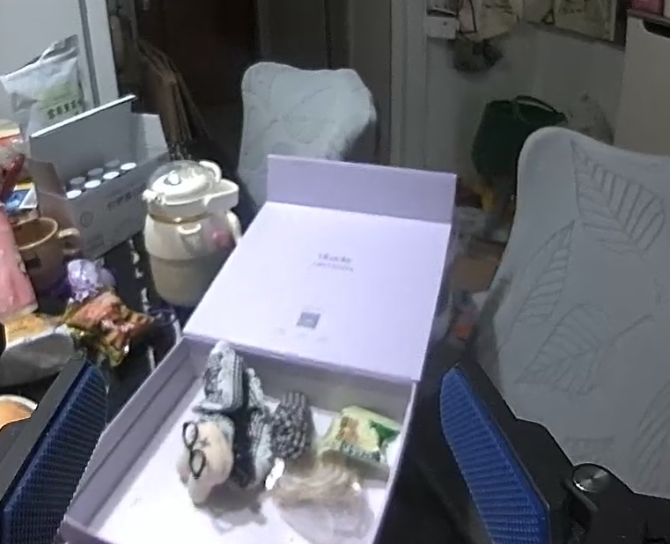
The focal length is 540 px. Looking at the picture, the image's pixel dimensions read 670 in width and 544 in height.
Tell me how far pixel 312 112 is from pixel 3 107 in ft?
2.215

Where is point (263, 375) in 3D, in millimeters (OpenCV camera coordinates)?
(-64, 96, 492)

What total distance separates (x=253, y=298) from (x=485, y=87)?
1.943 meters

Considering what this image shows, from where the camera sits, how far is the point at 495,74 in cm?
212.9

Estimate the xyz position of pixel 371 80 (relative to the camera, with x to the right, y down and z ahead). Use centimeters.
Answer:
(17.2, -84.6, 230.9)

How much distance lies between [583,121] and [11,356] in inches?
80.87

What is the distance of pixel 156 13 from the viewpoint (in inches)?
135.54

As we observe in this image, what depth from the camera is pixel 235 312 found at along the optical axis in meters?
0.515

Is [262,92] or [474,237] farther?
[474,237]

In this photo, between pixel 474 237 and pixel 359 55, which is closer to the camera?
pixel 474 237

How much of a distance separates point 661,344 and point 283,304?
386mm

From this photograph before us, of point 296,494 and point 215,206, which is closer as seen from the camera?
point 296,494

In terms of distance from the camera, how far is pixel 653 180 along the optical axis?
1.701ft

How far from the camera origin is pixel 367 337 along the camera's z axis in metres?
0.485

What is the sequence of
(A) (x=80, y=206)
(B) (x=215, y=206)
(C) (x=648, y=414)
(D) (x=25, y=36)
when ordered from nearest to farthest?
1. (C) (x=648, y=414)
2. (B) (x=215, y=206)
3. (A) (x=80, y=206)
4. (D) (x=25, y=36)

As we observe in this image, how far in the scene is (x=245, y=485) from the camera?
40.3cm

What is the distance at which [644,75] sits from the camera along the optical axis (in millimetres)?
1384

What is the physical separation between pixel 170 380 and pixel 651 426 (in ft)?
1.558

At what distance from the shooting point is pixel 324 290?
0.534 metres

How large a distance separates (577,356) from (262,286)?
0.353 m

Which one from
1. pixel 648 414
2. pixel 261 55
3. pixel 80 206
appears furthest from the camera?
pixel 261 55

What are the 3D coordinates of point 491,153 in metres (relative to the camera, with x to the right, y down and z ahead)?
(0.647, -0.469, 2.115)

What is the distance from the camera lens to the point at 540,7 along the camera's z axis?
2.068 metres
